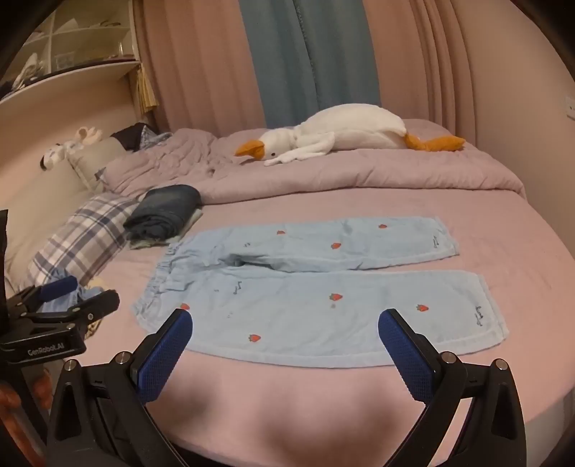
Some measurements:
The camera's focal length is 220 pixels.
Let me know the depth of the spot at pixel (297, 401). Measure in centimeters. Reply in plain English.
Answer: From the viewpoint of this photo, the spot at pixel (297, 401) is 21.1 cm away.
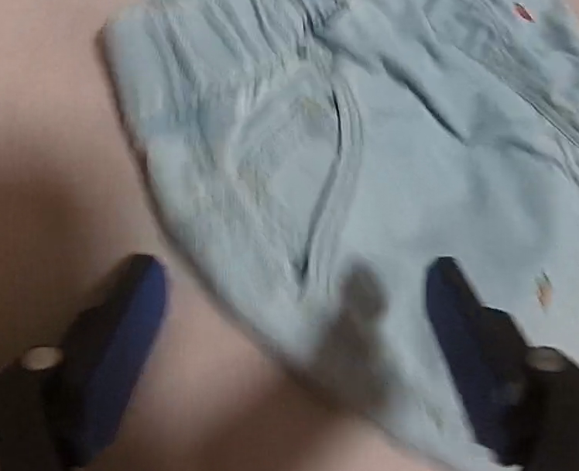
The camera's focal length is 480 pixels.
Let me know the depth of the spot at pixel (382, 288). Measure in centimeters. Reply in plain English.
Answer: From the viewpoint of this photo, the spot at pixel (382, 288) is 13.8 cm away.
